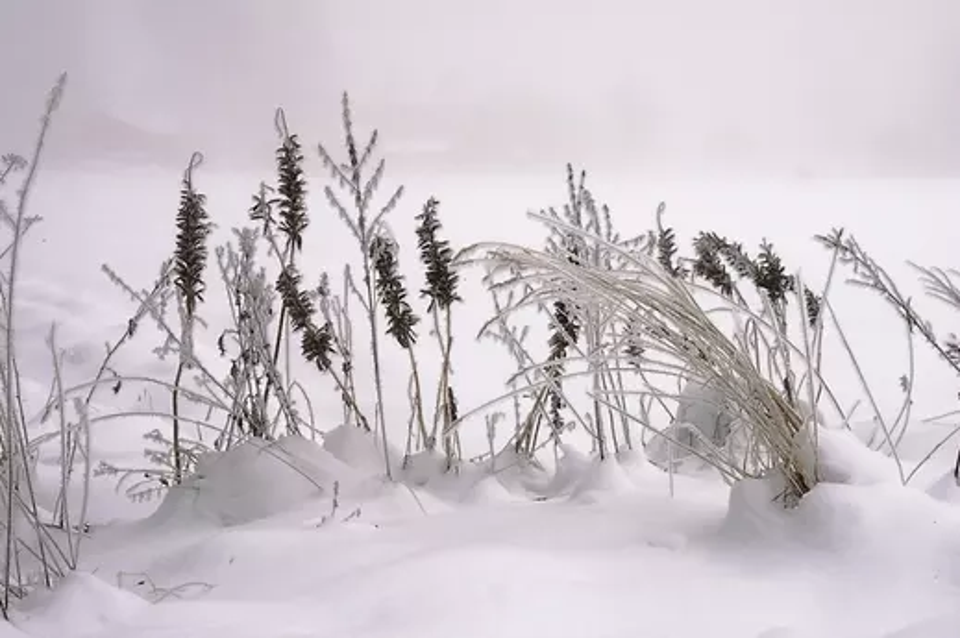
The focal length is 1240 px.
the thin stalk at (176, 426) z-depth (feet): 8.5
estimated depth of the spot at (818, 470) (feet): 6.5
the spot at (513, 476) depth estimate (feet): 8.3
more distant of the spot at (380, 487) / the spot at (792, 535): spot at (380, 487)
